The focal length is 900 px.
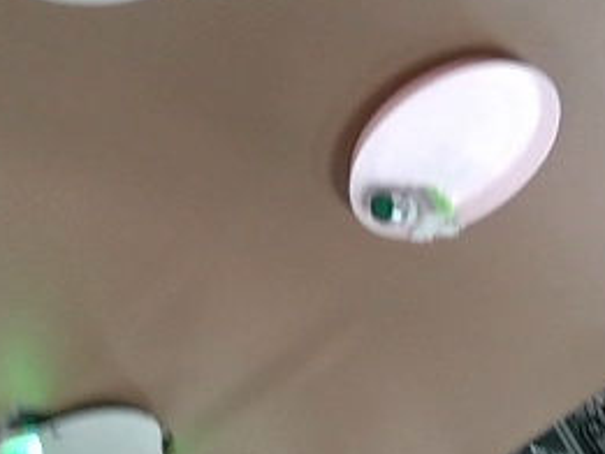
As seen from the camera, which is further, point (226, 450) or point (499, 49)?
point (226, 450)

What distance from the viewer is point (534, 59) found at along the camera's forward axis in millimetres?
680

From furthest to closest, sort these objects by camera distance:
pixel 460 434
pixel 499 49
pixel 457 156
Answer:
pixel 460 434
pixel 457 156
pixel 499 49

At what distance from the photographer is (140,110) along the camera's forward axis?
1.915ft

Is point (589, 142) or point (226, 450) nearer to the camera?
point (589, 142)

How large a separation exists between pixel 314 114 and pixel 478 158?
0.167 m

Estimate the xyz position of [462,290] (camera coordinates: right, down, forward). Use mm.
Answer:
(162, 64, 900)

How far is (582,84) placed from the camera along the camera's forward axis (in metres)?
0.725

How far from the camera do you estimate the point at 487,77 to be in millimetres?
658

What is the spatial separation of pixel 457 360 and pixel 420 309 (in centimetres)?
14.5

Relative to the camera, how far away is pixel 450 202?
76.4 centimetres

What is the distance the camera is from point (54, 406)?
796 mm

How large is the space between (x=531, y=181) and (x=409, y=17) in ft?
0.852

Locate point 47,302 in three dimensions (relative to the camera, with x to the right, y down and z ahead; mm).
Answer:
(-192, 57, 694)

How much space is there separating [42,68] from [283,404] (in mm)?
509

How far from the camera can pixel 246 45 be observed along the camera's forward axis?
57.4 centimetres

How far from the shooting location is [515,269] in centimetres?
90.7

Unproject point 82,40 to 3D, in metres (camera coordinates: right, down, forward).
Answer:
(-0.128, -0.109, 0.530)

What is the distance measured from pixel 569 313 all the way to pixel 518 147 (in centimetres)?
35.9

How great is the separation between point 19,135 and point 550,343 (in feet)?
2.363

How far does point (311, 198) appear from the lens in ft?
2.332

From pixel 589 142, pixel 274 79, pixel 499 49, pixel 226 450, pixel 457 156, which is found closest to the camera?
pixel 274 79
